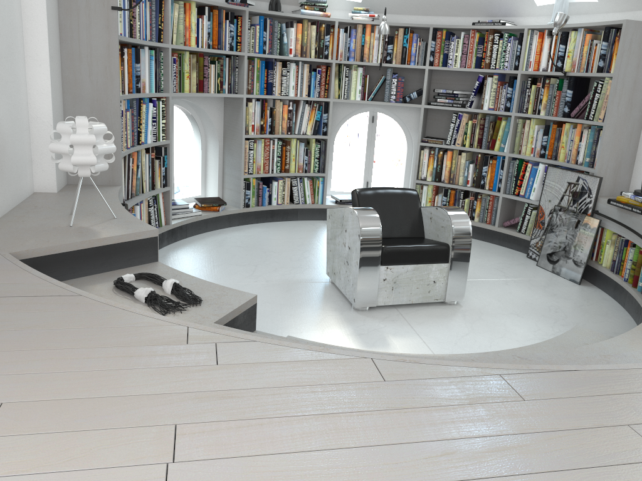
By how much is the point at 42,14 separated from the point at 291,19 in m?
2.90

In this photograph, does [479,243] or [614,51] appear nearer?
[614,51]

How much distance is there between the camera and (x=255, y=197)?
5627 millimetres

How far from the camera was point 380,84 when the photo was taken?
18.7 ft

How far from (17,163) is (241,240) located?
2269 mm

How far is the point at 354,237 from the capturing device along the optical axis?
3.64 meters

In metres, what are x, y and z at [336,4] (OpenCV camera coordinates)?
(0.16, -2.24, 5.68)

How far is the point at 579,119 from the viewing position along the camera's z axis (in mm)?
4644

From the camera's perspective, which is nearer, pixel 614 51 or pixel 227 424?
pixel 227 424

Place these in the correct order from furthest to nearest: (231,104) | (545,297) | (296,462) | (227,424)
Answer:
(231,104), (545,297), (227,424), (296,462)

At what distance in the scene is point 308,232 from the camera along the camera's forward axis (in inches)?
215

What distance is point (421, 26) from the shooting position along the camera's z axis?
545 cm

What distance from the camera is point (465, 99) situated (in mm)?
5608

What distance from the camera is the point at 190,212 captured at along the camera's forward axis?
5.08 meters

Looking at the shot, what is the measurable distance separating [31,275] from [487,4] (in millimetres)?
4820

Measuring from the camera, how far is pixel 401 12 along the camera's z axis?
18.9 ft

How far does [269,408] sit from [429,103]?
15.5ft

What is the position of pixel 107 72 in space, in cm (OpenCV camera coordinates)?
(-136, -97, 354)

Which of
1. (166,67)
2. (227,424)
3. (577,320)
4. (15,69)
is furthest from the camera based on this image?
(166,67)

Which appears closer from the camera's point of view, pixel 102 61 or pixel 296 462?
pixel 296 462

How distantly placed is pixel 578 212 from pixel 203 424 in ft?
13.6

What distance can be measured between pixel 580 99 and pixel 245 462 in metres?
4.66

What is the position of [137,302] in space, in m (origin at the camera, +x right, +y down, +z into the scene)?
(-0.77, 0.33, 2.33)
